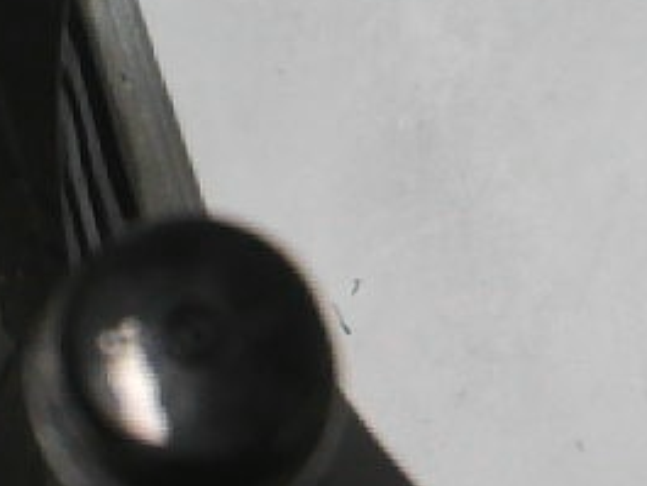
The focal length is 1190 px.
Estimate the distance between the camera and point (313,140).
Options: 36.1 cm | 19.5 cm
Answer:
36.1 cm
Quick one: depth of point (218,199)?
Options: 36.6 cm | 10.2 cm | 5.4 cm | 19.3 cm
Answer:
36.6 cm
Length of the straight line joining point (386,389) and point (67,316)?
Options: 37.4 cm | 16.6 cm | 24.9 cm | 56.2 cm
Answer:
24.9 cm
For this image, determine the depth of point (350,340).
Options: 87.9 cm | 143.5 cm | 53.9 cm | 33.0 cm
Answer:
33.0 cm
Point (362,186) — depth?
Options: 23.7 cm | 34.8 cm
Answer:
34.8 cm
